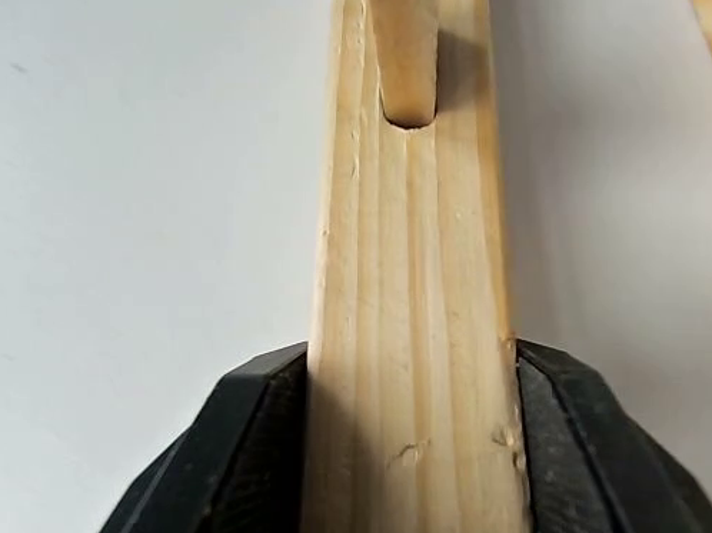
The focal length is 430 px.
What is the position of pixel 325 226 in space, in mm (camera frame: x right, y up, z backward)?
(-7, 9, -99)

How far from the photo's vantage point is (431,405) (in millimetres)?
77

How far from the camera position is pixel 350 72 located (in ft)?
0.38

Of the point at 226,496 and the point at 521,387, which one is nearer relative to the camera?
the point at 226,496

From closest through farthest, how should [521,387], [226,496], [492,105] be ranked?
[226,496]
[521,387]
[492,105]

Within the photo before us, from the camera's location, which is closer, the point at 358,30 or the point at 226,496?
the point at 226,496

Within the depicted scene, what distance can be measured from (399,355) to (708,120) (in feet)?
0.51

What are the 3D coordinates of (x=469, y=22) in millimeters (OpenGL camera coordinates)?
(30, 63, -120)

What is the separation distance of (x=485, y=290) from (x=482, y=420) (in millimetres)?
26

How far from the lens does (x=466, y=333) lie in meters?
0.08

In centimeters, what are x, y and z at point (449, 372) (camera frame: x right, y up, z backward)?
(1.8, -2.0, -7.9)

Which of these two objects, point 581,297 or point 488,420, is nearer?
point 488,420

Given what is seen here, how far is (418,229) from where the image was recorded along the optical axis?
3.74 inches

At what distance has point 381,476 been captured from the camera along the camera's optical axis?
2.82 inches

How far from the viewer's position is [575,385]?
66mm

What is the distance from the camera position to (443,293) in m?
0.09

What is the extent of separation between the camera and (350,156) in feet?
0.35

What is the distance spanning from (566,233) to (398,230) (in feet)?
0.22

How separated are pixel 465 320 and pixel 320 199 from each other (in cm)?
4.4

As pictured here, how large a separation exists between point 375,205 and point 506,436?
0.06 metres

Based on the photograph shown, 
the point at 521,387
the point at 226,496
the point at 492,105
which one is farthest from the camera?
the point at 492,105

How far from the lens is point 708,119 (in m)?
0.15
